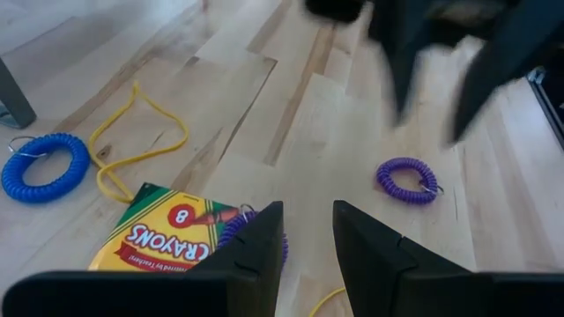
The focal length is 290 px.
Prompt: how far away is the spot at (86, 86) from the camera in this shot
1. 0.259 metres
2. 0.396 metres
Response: 1

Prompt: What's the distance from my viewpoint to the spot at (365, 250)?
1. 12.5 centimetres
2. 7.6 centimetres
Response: 2

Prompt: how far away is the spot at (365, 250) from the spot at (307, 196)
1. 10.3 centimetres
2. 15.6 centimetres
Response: 2

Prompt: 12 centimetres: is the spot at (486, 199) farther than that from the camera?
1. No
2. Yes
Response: 2

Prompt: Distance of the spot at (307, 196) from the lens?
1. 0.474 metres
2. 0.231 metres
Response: 2

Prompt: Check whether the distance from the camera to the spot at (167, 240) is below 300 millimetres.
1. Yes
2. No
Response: 1

